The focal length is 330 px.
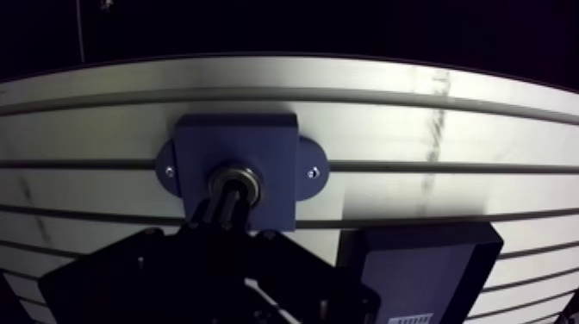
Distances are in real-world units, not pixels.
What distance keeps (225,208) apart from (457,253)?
0.719 feet

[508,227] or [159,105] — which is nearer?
[159,105]

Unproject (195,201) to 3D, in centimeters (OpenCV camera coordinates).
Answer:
(-5.9, 2.0, 21.0)

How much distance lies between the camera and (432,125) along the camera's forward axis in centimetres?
21.3

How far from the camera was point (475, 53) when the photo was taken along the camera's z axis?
7.60 inches

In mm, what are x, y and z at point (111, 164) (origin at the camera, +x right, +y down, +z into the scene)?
(-135, -5, 230)

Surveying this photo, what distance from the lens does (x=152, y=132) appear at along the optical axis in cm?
21.4

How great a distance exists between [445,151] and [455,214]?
6.3 cm

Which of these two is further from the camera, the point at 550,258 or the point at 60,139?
the point at 550,258

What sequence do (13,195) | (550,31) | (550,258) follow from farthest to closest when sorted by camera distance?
1. (550,258)
2. (13,195)
3. (550,31)

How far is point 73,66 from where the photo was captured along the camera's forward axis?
7.57 inches

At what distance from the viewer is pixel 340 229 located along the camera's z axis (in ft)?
0.829

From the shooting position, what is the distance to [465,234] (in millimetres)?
235

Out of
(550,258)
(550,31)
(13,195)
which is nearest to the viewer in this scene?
(550,31)

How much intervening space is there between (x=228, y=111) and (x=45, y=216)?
21.0 centimetres

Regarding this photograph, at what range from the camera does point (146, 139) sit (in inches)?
8.50

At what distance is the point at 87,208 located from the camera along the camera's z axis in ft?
0.795

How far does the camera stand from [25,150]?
0.708 ft

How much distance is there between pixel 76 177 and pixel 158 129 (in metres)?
0.091

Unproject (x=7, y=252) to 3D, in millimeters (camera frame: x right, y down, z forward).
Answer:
(-324, 94, 273)

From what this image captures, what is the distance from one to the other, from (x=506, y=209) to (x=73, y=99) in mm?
371

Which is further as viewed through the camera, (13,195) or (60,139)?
(13,195)

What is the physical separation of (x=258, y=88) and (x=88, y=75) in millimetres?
121
